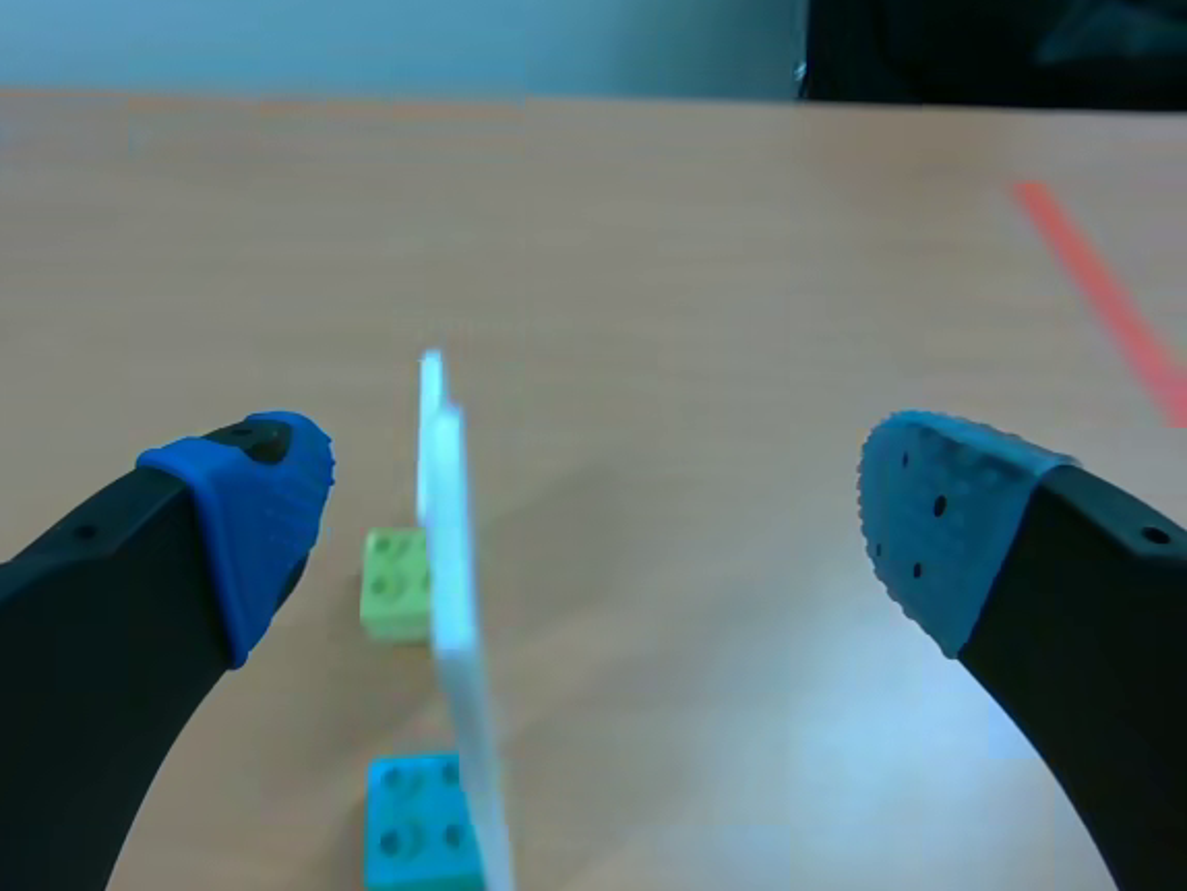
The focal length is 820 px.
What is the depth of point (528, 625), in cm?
27.5
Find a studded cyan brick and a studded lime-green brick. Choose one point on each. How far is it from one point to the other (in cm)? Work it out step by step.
Studded cyan brick: at (418, 834), depth ≈ 21.6 cm
Studded lime-green brick: at (398, 579), depth ≈ 27.5 cm
Difference in the image plane ≈ 5.8 cm
Depth difference = 27.5 − 21.6 = 5.9 cm
Distance = √(difference in the image plane² + depth difference²) = √(5.8² + 5.9²) = 8.3 cm
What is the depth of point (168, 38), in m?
0.73
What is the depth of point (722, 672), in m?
0.26
